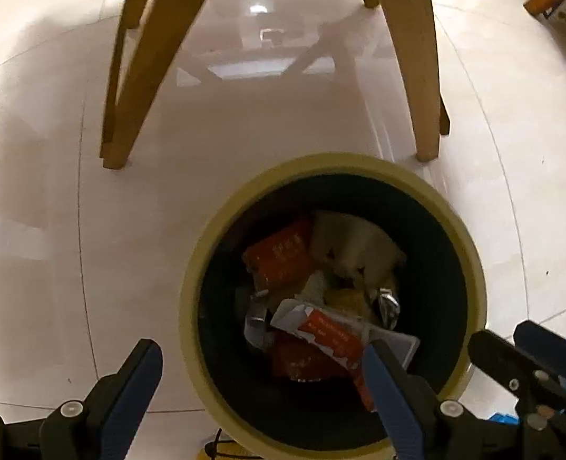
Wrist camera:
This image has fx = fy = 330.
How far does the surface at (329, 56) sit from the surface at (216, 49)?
21.0 centimeters
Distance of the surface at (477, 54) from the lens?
59.6 centimeters
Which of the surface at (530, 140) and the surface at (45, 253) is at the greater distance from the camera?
the surface at (530, 140)
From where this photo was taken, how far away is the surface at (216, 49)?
53.4 centimeters
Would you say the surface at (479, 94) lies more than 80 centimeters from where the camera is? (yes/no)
no
